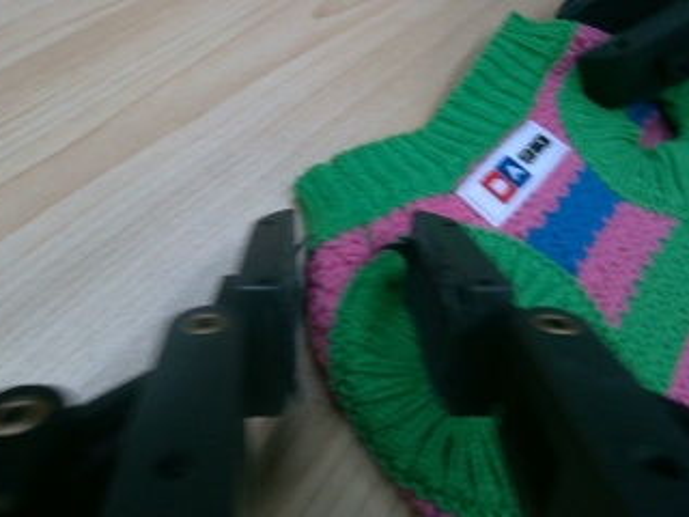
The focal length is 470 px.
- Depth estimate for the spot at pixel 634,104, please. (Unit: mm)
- 147 millimeters.
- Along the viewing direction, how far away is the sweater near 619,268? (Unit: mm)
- 111 millimeters.
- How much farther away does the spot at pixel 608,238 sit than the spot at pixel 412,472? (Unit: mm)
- 31 millimeters.
